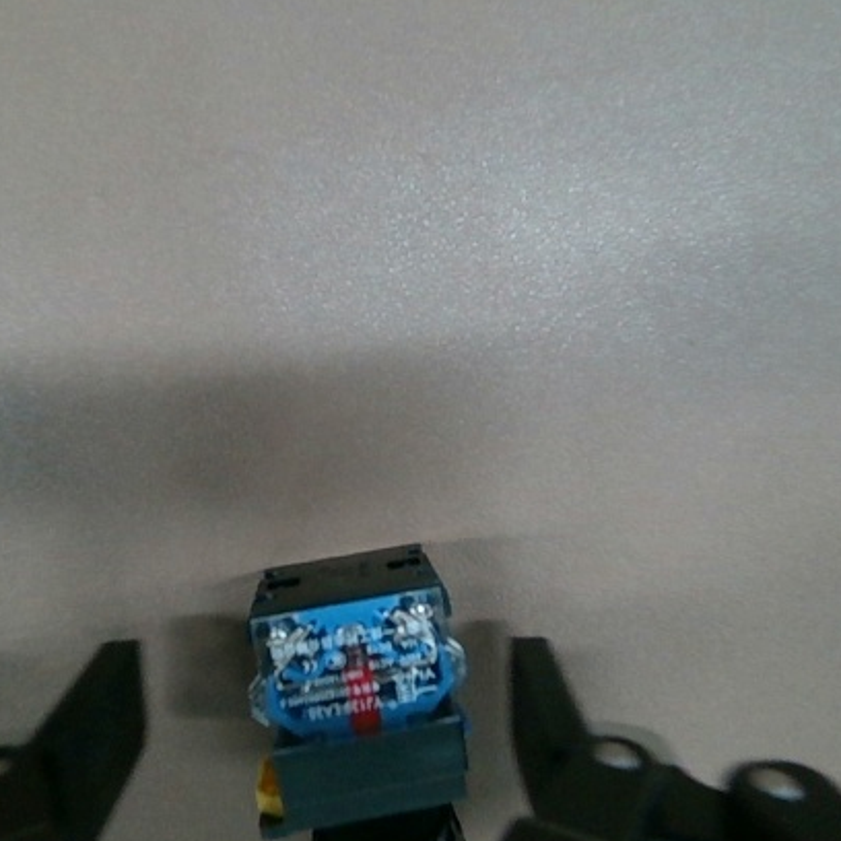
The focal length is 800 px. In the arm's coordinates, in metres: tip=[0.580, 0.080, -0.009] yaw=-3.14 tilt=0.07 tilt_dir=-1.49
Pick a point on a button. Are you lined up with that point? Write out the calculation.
Button: pixel (347, 691)
Spot straight below the gripper: (325, 666)
Offset right in the picture ≈ 0.005 m
Offset up in the picture ≈ 0.007 m (measured in the arm's xy plane; from this camera angle, the point appears below the landing spot)
Picture right, in the arm's axes = (cos(yaw), sin(yaw)) = (cos(-3.14), sin(-3.14)) = (-1.000, -0.002)
Picture up, in the arm's axes = (-sin(yaw), cos(yaw)) = (0.002, -1.000)
Move = offset right · picture right + offset up · picture up = 0.005 · (-1.000, -0.002) + 0.007 · (0.002, -1.000) = (-0.005, -0.007) m
New position = tip + move = (0.580, 0.080) + (-0.005, -0.007) = (0.575, 0.073) m
Length of the move = √((-0.005)² + (-0.007)²) = 0.009 m
Lined up (within 0.02 m)? 0.009 < 0.02, so yes
